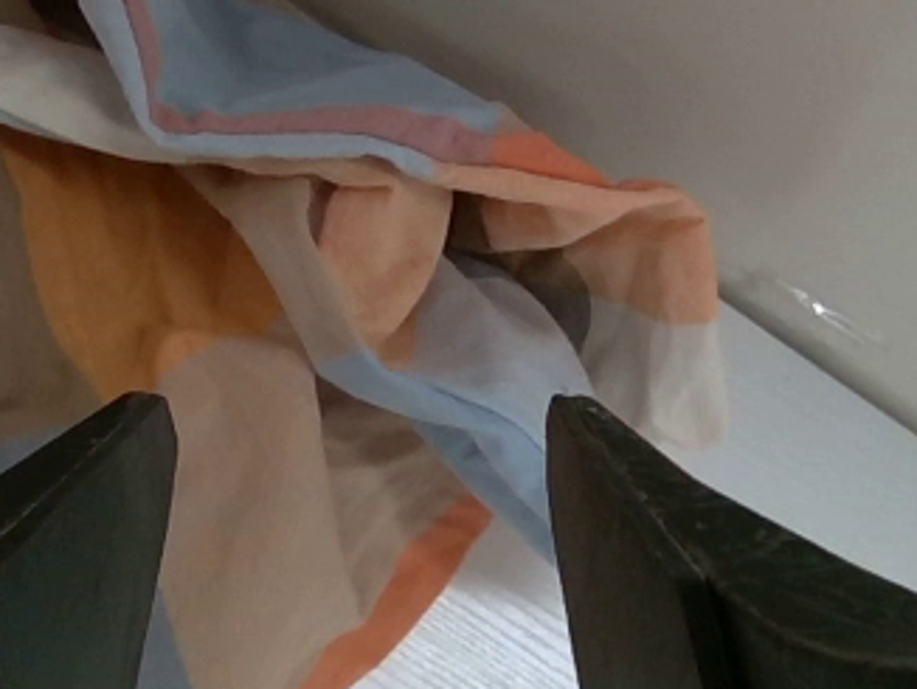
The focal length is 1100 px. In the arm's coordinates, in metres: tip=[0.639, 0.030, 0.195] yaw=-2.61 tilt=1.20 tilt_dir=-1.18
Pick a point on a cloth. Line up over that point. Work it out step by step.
Cloth: pixel (52, 226)
Going straight down, the gripper lands at: (221, 497)
Gap right in the image ≈ -0.041 m
Gap up in the image ≈ 0.062 m
Image right, in the arm's axes = (cos(yaw), sin(yaw)) = (cos(-2.61), sin(-2.61)) = (-0.862, -0.507)
Image up, in the arm's axes = (-sin(yaw), cos(yaw)) = (0.507, -0.862)
Move = gap right · image right + gap up · image up = -0.041 · (-0.862, -0.507) + 0.062 · (0.507, -0.862) = (0.067, -0.033) m
New position = tip + move = (0.639, 0.030) + (0.067, -0.033) = (0.706, -0.003) m
Length of the move = √(0.067² + (-0.033)²) = 0.075 m
Lined up before moving (within 0.02 m)? 0.075 ≥ 0.02, so no
